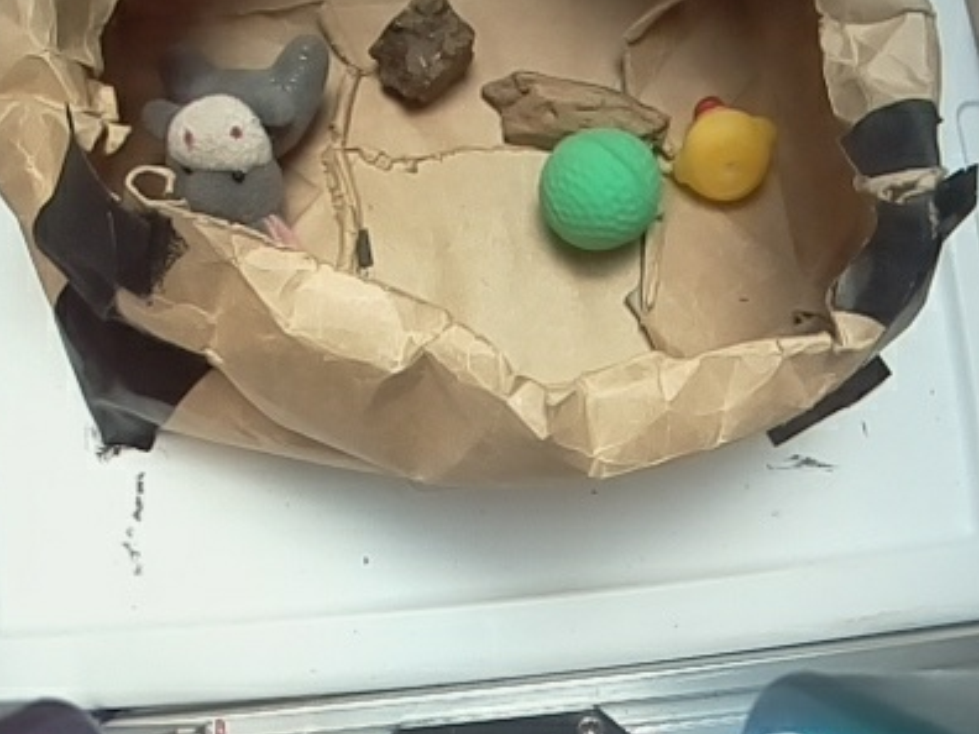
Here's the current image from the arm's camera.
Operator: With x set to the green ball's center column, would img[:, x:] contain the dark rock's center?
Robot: no
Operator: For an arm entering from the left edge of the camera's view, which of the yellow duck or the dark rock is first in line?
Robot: the dark rock
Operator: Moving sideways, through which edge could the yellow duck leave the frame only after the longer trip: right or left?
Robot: left
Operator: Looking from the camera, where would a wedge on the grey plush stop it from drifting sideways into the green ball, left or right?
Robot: right
